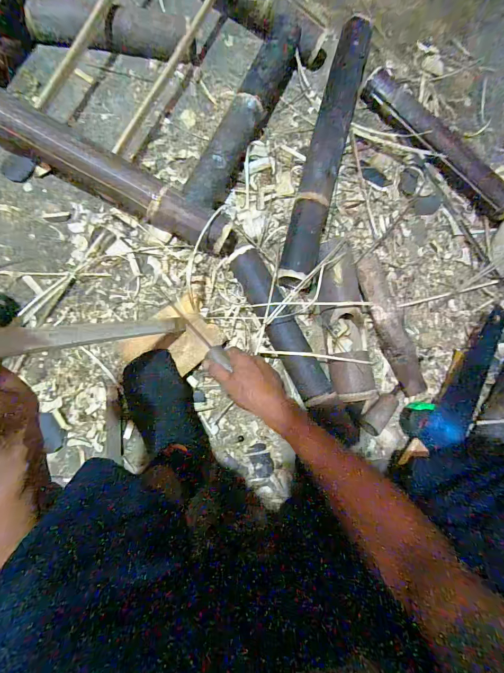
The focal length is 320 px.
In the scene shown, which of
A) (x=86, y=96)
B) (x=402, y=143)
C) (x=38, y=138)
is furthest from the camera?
(x=402, y=143)

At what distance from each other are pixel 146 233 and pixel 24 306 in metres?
0.244

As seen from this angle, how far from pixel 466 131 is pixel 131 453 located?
3.192 feet

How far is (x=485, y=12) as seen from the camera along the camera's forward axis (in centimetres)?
76.1

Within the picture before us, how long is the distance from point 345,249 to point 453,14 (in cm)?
68.9

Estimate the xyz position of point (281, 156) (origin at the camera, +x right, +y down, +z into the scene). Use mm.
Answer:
(59, -363, 654)

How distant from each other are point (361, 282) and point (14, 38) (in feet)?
2.456

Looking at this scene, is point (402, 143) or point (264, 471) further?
point (402, 143)

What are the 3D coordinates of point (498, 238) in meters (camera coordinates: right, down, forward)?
(0.541, -0.214, 0.711)

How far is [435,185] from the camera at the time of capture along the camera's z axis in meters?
0.707

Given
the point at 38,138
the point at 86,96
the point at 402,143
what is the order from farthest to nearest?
1. the point at 402,143
2. the point at 86,96
3. the point at 38,138

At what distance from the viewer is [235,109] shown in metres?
0.589

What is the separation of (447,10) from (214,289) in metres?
0.882

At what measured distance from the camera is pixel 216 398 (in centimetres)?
60.6

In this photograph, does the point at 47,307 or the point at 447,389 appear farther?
the point at 447,389

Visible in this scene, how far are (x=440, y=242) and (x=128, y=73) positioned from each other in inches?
28.41

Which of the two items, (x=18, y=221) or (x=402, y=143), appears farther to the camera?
(x=402, y=143)

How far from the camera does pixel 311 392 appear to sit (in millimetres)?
610

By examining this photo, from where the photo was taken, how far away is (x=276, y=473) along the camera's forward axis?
0.604 metres

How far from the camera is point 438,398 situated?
2.190 ft

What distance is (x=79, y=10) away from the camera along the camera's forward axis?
24.45 inches

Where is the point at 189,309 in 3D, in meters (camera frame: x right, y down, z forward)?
(-0.109, -0.046, 0.564)

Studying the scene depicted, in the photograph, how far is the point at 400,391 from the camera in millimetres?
656
